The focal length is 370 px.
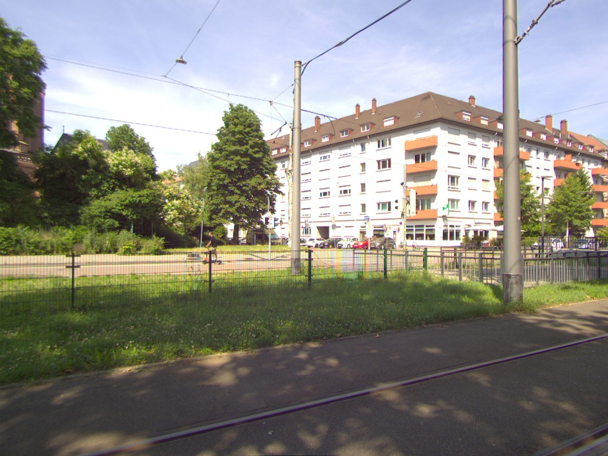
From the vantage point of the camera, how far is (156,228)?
34394 millimetres

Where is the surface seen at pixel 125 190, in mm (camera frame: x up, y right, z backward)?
(2910, -14390, -29862)

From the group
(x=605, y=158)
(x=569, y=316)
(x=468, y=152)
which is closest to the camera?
(x=569, y=316)

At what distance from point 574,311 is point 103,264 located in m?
19.2

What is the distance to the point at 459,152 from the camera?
160ft

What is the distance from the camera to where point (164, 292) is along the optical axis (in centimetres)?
851

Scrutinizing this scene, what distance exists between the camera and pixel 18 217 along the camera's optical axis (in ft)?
94.7

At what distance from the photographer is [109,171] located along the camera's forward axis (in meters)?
31.3

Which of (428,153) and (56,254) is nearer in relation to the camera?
(56,254)

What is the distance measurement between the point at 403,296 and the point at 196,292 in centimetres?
448

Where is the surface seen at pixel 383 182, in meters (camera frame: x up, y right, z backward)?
(6.06, 10.93, -52.21)

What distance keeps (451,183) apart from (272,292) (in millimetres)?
44692

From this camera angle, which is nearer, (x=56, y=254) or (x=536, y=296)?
(x=536, y=296)

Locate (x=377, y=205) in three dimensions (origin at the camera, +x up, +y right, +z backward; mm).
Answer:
(3081, 10399, -53472)

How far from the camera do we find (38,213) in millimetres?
29959

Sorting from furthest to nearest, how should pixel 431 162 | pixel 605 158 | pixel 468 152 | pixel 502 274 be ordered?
1. pixel 605 158
2. pixel 468 152
3. pixel 431 162
4. pixel 502 274

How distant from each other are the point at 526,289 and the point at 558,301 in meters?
0.81

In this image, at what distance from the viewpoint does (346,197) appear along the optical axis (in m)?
56.7

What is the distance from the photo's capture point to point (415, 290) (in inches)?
331

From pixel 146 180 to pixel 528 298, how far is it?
95.1 ft

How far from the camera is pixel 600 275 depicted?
11692 mm

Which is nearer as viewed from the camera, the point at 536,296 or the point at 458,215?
the point at 536,296

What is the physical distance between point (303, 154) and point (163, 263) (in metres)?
46.1
